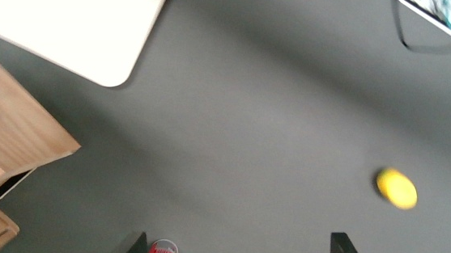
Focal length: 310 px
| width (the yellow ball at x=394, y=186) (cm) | 6 |
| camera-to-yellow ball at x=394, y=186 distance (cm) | 61 |
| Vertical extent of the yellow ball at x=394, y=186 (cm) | 2 |
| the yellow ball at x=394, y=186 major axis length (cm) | 10 |
